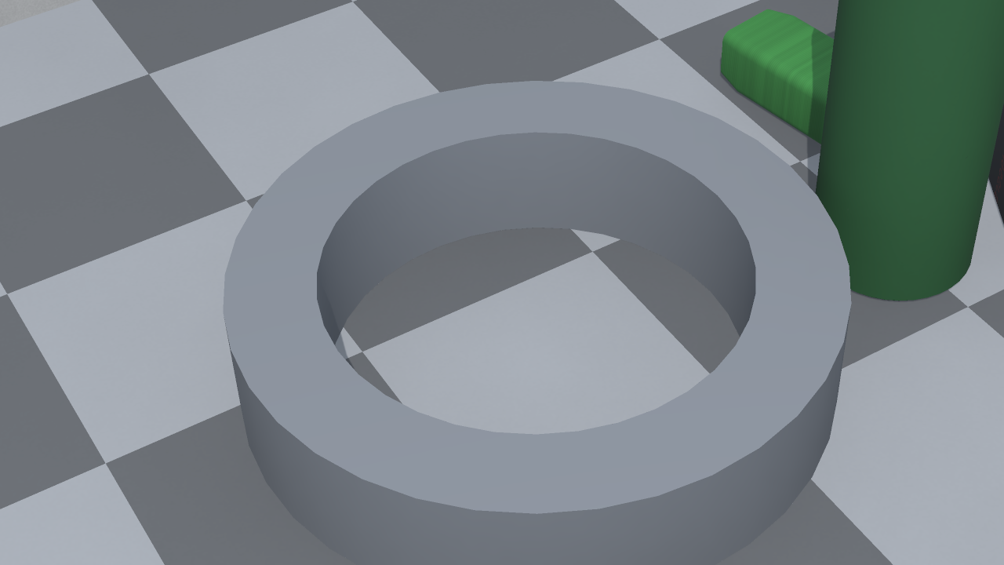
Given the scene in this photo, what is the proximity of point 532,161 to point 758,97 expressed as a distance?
0.201 ft

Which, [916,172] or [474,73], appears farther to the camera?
[474,73]

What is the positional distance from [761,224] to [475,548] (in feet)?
0.27

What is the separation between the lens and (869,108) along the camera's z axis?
0.31 metres

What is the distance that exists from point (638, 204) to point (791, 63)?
52mm

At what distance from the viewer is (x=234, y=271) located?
31.3 cm

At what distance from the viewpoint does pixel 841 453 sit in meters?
0.31

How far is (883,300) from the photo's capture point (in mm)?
337

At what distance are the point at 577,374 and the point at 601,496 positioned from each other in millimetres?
54

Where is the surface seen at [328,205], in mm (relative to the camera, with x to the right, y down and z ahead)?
(-31, -14, 325)

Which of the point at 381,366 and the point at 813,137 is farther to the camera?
the point at 813,137

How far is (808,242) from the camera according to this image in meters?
0.31

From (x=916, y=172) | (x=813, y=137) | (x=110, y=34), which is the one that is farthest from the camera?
(x=110, y=34)

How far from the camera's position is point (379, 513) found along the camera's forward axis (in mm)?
282

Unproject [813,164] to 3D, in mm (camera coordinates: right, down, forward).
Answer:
(64, -24, 367)

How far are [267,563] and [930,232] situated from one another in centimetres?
13.2

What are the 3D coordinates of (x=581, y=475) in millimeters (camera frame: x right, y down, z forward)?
(12, 30, 277)

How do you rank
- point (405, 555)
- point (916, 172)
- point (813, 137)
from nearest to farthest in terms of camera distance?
point (405, 555)
point (916, 172)
point (813, 137)

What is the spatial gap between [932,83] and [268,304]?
0.388ft

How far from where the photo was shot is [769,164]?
330 millimetres

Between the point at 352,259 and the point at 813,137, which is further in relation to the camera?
the point at 813,137

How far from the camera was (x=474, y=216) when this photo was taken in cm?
35.0

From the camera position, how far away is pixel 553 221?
353 millimetres
